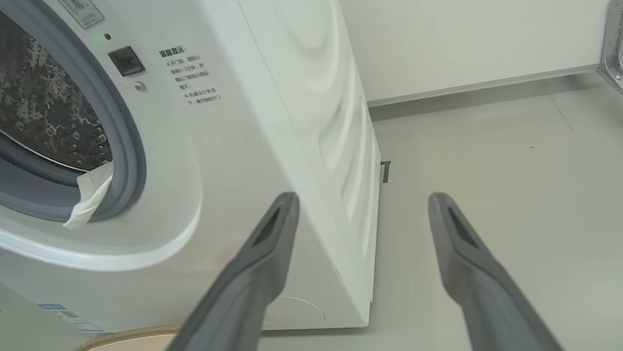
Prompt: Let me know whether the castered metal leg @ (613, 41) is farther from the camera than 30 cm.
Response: Yep

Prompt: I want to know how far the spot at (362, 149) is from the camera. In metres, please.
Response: Estimated at 0.596 m.

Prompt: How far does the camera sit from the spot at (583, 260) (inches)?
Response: About 17.6 in from the camera.

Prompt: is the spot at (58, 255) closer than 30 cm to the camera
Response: Nope

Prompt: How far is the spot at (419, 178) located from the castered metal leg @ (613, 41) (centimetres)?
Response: 53.3 cm or so.

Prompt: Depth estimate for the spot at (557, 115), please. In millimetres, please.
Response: 700 mm from the camera.

